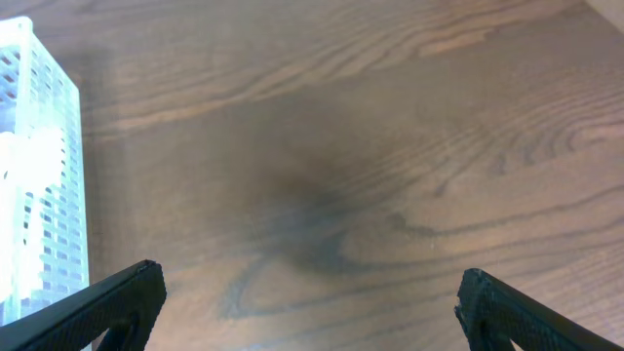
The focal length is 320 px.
**what depth is the surface at [235, 29] at
Use inches. Tell me briefly.**
It's about 17.0 inches away.

**farther from camera: the surface at [117, 14] or the surface at [126, 261]? Tell me briefly.**
The surface at [117, 14] is further.

**Depth estimate for the surface at [557, 321], please. Use inches. Tell me briefly.**
Estimated at 2.5 inches.

**Quick sanity check: the surface at [605, 323] more than 20 inches out from the camera? Return a boolean.**
false

**Can you tell how far the surface at [431, 270] is from the camera (inches)? Tell me briefly.**
11.3 inches.

**What's the camera depth reading for the surface at [527, 233] (inches)? Tell me briefly.**
Around 11.8 inches.

